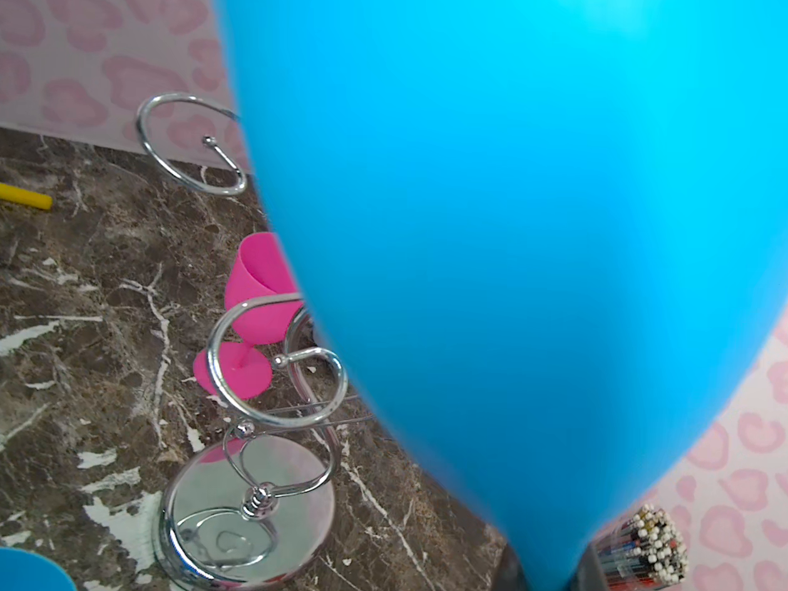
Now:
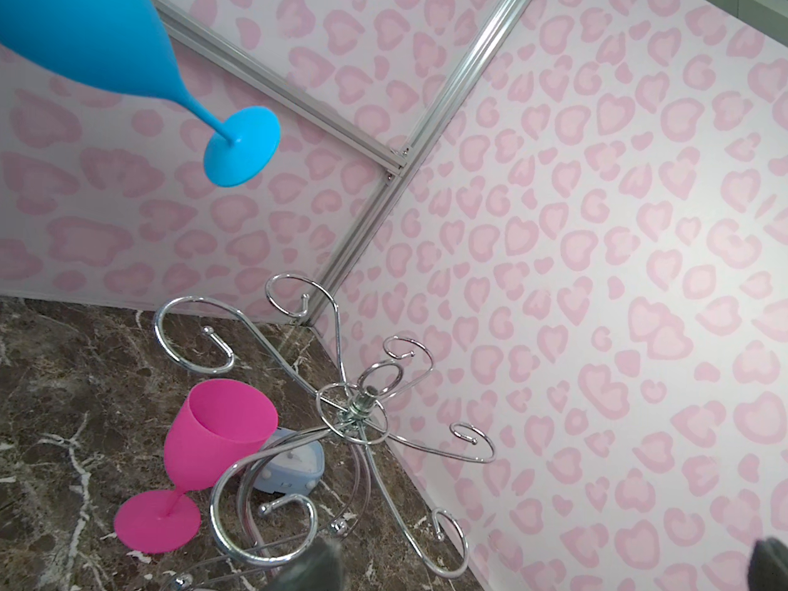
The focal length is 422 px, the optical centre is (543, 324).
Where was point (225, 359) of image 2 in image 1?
hidden
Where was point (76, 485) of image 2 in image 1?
[157, 330]
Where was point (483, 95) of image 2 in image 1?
out of view
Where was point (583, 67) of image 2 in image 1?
out of view
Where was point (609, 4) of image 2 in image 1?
out of view
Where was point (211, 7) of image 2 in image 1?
out of view
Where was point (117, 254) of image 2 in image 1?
[176, 104]
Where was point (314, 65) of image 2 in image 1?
out of view
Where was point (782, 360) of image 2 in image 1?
out of view
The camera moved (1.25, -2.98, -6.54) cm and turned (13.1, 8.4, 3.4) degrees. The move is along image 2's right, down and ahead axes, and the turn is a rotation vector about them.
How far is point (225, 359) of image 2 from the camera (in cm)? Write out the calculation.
In image 1: hidden, so can't triangulate
Estimated depth ≈ 69.8 cm
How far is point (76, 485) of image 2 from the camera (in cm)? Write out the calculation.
In image 1: (157, 330)
Lens distortion: small, but non-square pixels can throw off triangulation
Estimated depth ≈ 44.0 cm
